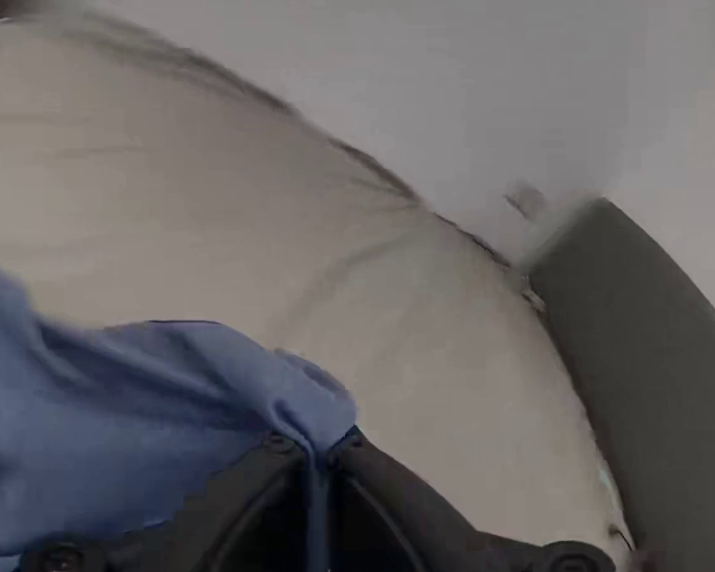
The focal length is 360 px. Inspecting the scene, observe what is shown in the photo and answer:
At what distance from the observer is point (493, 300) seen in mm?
1015

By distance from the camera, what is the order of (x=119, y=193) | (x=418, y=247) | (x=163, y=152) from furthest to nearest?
(x=418, y=247) → (x=163, y=152) → (x=119, y=193)

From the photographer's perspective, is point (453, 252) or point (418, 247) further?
point (453, 252)

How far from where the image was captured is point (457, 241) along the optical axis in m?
1.20

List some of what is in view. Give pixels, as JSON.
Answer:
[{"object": "blue shirt", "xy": [85, 414]}]

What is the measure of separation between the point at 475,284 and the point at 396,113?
1.917 feet

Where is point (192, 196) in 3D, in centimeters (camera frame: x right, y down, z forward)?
(-24.3, -13.2, 47.8)

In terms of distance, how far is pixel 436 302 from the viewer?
752 mm

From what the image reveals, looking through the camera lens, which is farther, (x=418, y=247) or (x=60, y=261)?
(x=418, y=247)

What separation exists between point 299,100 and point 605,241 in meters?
1.20

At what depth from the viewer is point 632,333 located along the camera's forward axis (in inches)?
35.62

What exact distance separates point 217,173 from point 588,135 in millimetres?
1264

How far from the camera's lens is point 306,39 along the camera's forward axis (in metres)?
0.89

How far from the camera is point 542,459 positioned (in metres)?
0.59

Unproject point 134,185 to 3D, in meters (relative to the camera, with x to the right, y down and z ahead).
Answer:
(-0.306, -0.138, 0.414)

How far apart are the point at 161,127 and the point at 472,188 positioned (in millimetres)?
1029

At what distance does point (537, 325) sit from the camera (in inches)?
45.57

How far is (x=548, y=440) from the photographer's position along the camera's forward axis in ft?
2.15
